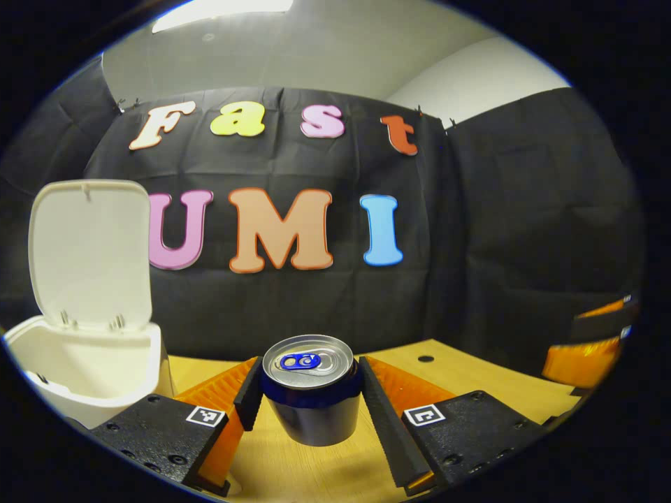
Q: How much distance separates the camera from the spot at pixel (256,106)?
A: Approx. 69.6 cm
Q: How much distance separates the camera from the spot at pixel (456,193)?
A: Approx. 80.1 cm
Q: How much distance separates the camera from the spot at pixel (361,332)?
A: Approx. 67.5 cm
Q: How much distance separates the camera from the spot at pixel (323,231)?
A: Approx. 66.6 cm
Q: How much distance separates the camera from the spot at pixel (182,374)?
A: Approx. 38.4 cm
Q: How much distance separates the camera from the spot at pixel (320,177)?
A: Approx. 69.7 cm
